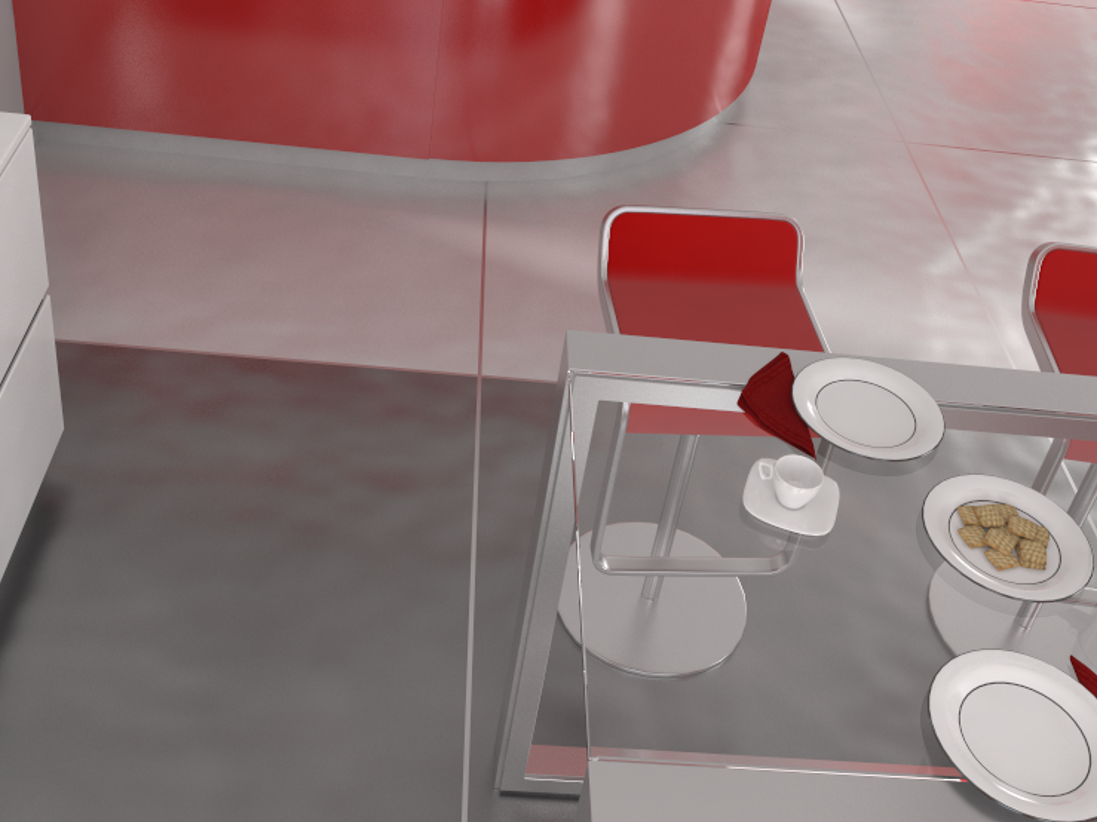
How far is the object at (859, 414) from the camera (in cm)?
184.6
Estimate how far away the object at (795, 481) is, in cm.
166.5
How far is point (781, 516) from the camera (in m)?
1.671
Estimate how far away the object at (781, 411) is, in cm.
183.9
